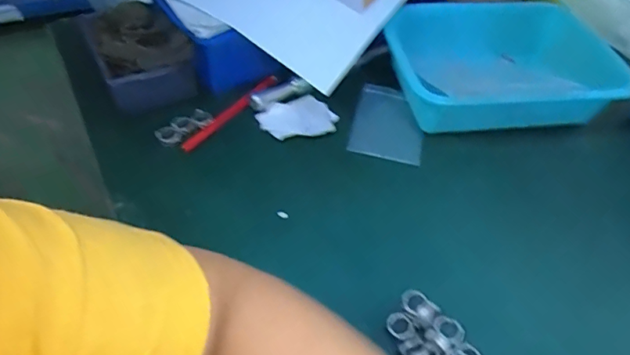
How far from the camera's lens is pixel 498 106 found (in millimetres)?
503

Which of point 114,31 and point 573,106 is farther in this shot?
point 114,31

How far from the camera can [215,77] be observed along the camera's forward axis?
1.932ft

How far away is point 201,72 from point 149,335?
414mm

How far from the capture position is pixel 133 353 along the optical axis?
0.20 metres

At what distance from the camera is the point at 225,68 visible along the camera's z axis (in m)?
0.59

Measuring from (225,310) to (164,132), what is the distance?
349 mm

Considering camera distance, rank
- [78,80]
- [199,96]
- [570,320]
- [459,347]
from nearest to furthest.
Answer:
1. [459,347]
2. [570,320]
3. [199,96]
4. [78,80]

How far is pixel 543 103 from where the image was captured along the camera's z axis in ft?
1.67

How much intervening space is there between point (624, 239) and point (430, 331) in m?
0.26

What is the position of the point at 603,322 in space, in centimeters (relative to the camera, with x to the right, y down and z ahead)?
(29.6, 14.9, 49.7)

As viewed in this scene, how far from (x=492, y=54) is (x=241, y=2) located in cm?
61.0

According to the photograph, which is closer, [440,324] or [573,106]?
[440,324]

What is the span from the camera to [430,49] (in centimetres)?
58.3

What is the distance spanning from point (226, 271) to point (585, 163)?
0.45 meters

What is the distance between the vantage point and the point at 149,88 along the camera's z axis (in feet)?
1.80

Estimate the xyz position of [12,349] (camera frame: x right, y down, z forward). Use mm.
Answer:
(-99, 56, 163)

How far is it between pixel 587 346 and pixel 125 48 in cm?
61.6

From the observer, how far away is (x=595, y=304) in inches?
19.68

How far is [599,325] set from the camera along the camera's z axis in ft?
1.63

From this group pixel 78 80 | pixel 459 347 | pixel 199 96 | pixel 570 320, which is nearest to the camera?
pixel 459 347

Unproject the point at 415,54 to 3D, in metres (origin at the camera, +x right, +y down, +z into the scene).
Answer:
(0.119, -0.145, 0.570)

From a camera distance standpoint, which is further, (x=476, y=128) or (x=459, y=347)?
(x=476, y=128)
